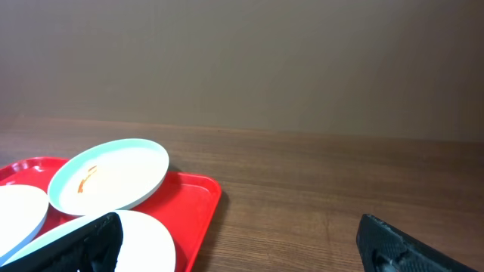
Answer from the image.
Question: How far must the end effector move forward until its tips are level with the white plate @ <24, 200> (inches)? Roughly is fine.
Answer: roughly 8 in

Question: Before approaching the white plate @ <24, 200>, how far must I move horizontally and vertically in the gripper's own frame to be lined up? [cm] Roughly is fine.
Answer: left 32 cm, then down 17 cm

